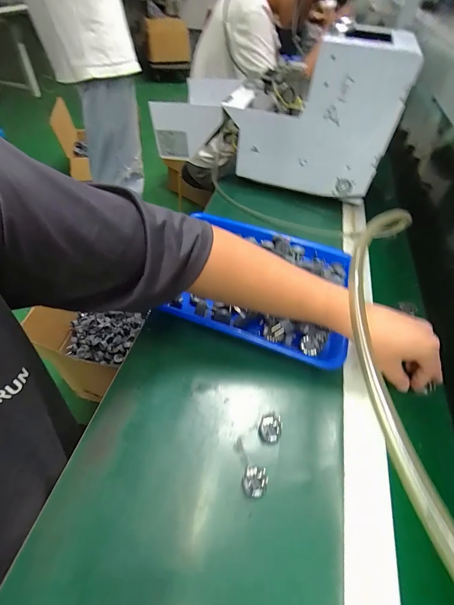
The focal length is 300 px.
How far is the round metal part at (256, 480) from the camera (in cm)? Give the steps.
Endpoints: (254, 466), (254, 499)
True size ≈ 3.6 cm
Size in pixels = 499 - 466 = 33 px
Depth = focal length * true size / size in pixels = 300 * 3.6 / 33 = 32.7 cm
